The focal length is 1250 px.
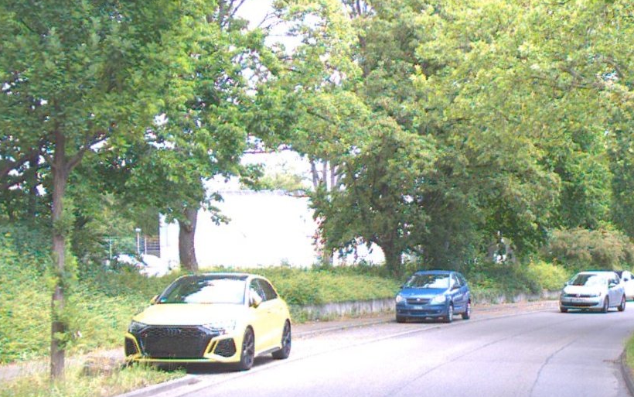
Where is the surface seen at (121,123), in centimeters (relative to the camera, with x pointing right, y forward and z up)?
(-227, 1494, 83)

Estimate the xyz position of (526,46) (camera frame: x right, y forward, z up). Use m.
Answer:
(4.84, 28.78, 3.36)

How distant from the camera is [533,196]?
4398 centimetres

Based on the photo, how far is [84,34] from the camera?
1431cm

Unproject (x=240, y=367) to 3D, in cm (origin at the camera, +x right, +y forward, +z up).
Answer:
(-114, 1900, -245)

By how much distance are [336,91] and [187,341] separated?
997 inches

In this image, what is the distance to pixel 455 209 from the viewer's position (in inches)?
1920

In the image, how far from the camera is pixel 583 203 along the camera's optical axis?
175 ft

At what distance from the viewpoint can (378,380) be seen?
1790 centimetres

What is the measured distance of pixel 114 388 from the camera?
1530 cm

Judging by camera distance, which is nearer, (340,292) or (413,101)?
(340,292)

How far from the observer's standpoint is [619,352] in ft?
80.0

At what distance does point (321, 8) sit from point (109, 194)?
7449mm

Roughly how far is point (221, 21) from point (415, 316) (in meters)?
9.79

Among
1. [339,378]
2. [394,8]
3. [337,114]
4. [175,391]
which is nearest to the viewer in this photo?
[175,391]

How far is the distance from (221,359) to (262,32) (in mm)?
18044

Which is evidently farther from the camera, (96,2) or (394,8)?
(394,8)

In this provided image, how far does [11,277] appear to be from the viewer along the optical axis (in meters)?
23.4

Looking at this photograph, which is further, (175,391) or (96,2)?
(175,391)

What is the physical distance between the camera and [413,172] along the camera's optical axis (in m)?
40.3

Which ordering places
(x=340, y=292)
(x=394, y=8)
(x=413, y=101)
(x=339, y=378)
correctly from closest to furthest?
(x=339, y=378), (x=340, y=292), (x=413, y=101), (x=394, y=8)

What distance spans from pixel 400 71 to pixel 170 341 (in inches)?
1014

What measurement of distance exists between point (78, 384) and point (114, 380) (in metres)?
1.27
